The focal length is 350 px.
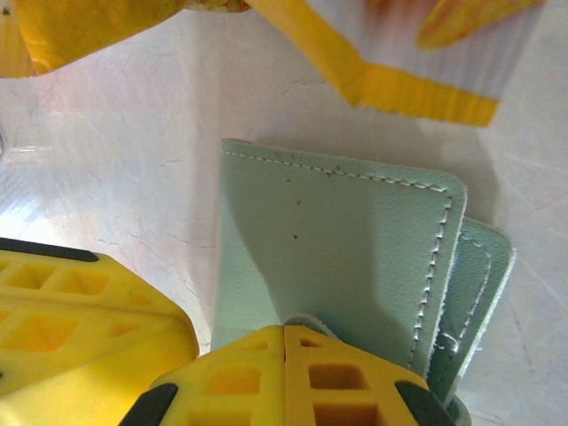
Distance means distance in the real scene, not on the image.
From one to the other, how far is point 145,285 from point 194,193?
56 mm

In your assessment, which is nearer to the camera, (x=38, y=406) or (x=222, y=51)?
(x=38, y=406)

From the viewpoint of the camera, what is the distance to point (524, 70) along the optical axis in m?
0.064

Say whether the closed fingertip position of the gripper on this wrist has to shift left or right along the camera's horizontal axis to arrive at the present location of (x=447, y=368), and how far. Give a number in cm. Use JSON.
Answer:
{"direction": "right", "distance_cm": 3.5}

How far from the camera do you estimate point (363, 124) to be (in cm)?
8.7

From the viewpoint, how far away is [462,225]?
72mm

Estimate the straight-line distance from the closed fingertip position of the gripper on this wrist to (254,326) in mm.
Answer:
20

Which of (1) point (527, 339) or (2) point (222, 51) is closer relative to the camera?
(1) point (527, 339)

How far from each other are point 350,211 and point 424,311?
0.086 ft

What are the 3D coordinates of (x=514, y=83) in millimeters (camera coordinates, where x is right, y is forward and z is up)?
(44, 65, 24)

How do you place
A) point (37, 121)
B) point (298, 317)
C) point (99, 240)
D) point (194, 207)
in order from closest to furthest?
point (298, 317) → point (194, 207) → point (99, 240) → point (37, 121)

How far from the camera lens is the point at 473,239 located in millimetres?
71

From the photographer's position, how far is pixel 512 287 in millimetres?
71

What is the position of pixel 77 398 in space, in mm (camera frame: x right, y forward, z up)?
(-38, 64, -34)

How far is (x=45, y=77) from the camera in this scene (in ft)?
0.751

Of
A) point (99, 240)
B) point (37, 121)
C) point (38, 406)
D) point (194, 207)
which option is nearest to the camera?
point (38, 406)

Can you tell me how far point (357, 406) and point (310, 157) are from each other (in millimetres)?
54

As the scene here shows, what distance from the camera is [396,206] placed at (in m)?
0.073

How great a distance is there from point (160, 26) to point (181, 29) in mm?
15

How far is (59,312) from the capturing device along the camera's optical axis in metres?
0.075

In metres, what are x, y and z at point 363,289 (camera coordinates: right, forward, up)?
(0.019, 0.081, -0.018)

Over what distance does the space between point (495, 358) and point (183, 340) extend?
7.0cm

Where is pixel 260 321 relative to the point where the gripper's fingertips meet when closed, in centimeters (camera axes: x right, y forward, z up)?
(-0.8, 1.5, 0.2)

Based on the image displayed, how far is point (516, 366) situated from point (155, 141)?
14.6 cm

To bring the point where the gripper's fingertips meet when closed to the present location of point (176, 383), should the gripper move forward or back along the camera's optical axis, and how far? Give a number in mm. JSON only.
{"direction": "back", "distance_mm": 29}

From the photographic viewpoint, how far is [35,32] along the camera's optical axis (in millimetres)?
68
